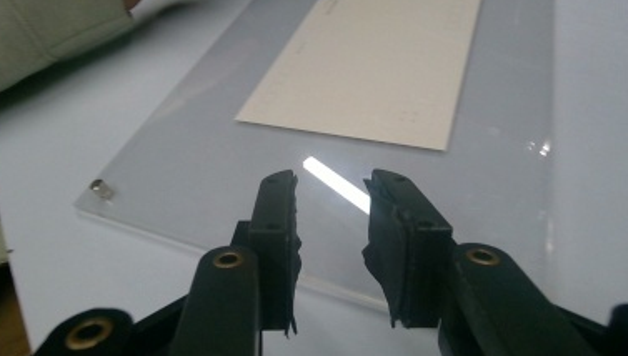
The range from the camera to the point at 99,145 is 252 mm.
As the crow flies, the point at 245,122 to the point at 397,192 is 170 mm.
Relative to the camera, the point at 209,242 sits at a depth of 186 mm.
